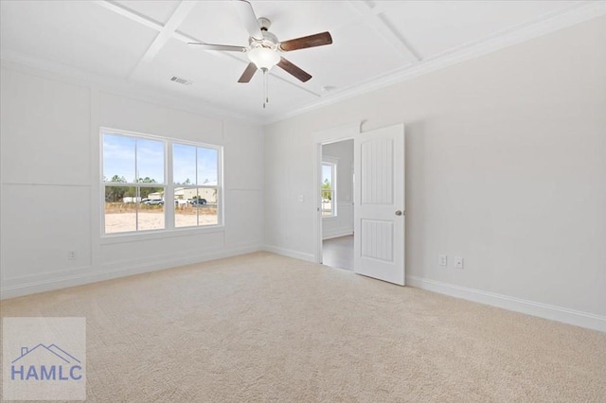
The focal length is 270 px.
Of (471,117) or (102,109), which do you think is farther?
(102,109)

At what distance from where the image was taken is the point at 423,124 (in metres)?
3.35

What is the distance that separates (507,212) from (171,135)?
476cm

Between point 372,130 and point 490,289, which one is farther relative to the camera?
point 372,130

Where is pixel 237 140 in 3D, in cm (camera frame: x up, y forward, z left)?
(121, 525, 130)

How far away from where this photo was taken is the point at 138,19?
2422 mm

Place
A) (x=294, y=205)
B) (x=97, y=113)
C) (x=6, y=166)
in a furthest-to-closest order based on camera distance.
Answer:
(x=294, y=205) > (x=97, y=113) > (x=6, y=166)

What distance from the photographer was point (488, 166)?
287cm

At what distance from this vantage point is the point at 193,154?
4.81 meters

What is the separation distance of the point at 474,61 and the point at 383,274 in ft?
9.07

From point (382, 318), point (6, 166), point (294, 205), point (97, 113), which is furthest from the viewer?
point (294, 205)

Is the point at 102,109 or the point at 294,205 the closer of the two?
the point at 102,109

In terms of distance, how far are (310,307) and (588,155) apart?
292 centimetres

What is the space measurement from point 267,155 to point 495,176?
159 inches

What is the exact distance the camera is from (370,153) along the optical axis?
149 inches

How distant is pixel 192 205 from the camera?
4805 millimetres

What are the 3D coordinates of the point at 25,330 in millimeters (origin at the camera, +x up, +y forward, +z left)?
(-1108, 2275, 2383)

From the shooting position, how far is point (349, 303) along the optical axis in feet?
9.59

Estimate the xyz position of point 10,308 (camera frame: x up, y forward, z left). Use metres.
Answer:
(-1.11, 2.75, 3.02)

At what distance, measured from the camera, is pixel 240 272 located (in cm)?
405

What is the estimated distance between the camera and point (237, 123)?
525 cm

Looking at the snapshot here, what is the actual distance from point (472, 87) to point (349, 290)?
9.01 ft

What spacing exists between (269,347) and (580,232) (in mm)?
2904
